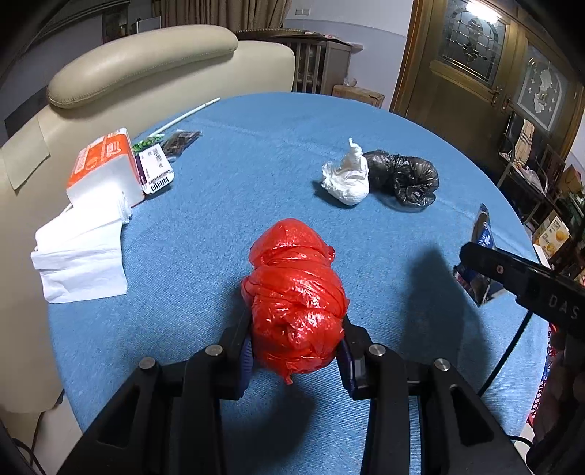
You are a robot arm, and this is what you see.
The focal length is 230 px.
Tell me how far it is between the barcoded packet seen at 155,173 and the spot at 348,413. roughly 31.7 centimetres
Tell me the distance from the viewpoint to the barcoded packet seen at 155,173. roughly 23.4 centimetres
What's the depth to the spot at 161,403? roughly 5.4 centimetres
